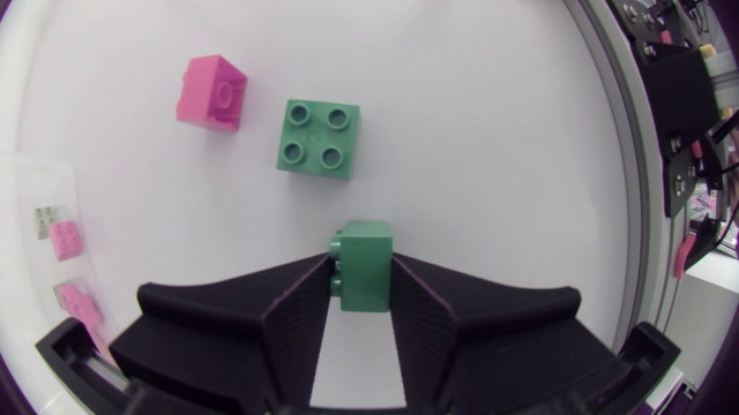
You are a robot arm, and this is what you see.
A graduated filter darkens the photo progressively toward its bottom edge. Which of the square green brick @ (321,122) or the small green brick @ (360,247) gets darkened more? the small green brick
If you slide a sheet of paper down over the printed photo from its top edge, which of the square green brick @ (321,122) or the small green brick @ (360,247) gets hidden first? the square green brick
